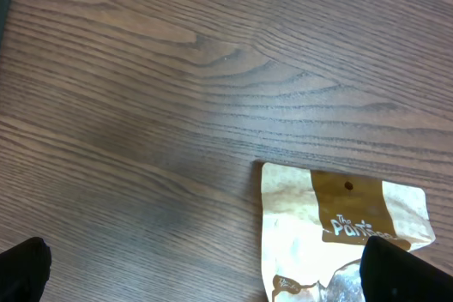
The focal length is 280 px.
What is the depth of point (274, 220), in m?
0.25
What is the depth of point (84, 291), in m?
0.27
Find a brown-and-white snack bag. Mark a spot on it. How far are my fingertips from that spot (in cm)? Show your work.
Where the fingertips would meet: pixel (195, 253), depth: about 9.5 cm
Brown-and-white snack bag: pixel (329, 209), depth: about 24.1 cm
Forward = object depth - fingertip depth = 24.1 - 9.5 = 14.6 cm
Right of the fingertips: about 11.5 cm
Down from the fingertips: about 1.4 cm
Distance = sqrt(forward^2 + right^2 + down^2) = sqrt(14.6^2 + 11.5^2 + 1.4^2) = 18.6 cm
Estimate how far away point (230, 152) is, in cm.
25.4
